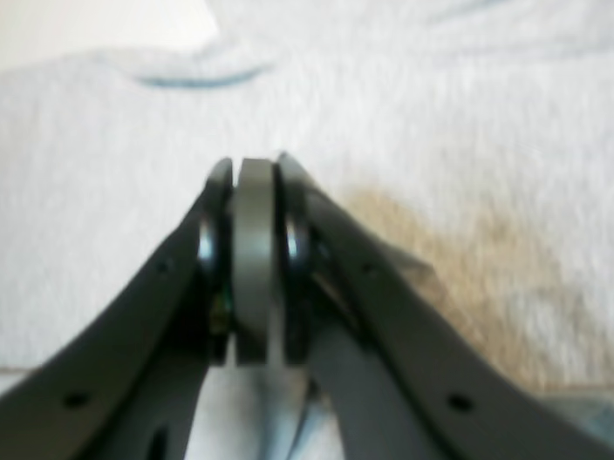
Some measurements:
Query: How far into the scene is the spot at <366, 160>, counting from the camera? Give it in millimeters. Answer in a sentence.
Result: From the lens, the spot at <366, 160> is about 225 millimeters away.
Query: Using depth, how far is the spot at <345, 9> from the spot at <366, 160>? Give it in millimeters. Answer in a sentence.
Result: The spot at <345, 9> and the spot at <366, 160> sit about 84 millimeters from each other.
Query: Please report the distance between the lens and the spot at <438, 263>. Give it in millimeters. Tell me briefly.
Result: The camera depth at the spot at <438, 263> is 200 millimeters.
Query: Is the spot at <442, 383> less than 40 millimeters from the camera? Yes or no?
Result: no
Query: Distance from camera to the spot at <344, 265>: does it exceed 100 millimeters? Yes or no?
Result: no
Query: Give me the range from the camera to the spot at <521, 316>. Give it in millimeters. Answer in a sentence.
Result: From the lens, the spot at <521, 316> is about 183 millimeters away.
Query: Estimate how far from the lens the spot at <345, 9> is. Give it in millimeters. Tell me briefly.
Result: The camera depth at the spot at <345, 9> is 246 millimeters.
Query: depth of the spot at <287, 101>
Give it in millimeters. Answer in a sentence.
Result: The spot at <287, 101> has a depth from the camera of 252 millimeters.
